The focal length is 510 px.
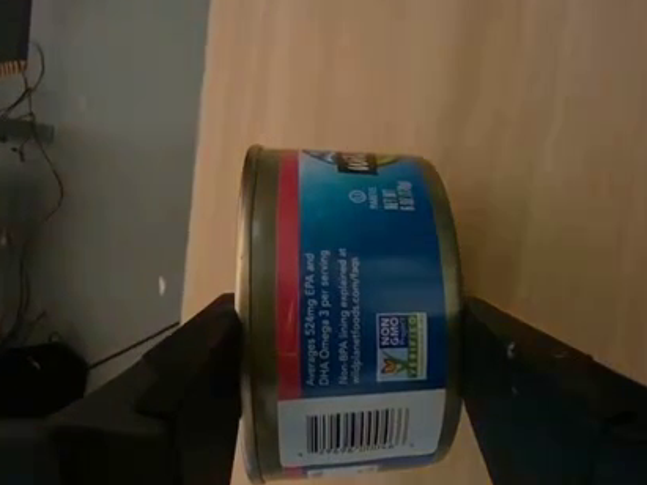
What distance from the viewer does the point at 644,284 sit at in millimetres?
130

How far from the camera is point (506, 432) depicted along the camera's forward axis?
82mm

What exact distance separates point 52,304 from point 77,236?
1.157ft

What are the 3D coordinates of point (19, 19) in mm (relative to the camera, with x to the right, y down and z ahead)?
(-1381, -1012, 2248)

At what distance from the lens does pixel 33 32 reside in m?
2.235

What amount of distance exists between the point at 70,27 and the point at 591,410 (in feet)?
8.019

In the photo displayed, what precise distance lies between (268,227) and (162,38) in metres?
1.777

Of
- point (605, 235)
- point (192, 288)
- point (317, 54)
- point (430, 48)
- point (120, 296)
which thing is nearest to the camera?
point (605, 235)

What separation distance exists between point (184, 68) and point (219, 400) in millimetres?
1665

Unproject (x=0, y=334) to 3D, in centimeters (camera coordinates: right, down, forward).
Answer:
(-148.7, 42.4, 230.8)

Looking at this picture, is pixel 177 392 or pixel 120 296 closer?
pixel 177 392

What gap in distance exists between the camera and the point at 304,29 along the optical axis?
0.662 ft

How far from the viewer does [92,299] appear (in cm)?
192.4

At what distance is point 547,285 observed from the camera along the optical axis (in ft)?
0.474

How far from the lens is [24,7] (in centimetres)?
221.5

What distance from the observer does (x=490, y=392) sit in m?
0.087

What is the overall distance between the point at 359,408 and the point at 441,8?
13.1 centimetres

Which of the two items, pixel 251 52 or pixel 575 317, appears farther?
pixel 251 52

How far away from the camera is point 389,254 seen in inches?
3.78

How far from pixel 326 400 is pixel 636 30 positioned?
0.121m

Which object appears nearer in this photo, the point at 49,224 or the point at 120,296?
the point at 120,296

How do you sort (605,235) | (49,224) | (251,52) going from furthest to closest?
(49,224)
(251,52)
(605,235)

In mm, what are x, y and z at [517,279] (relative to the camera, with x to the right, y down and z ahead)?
(56, 11, 150)
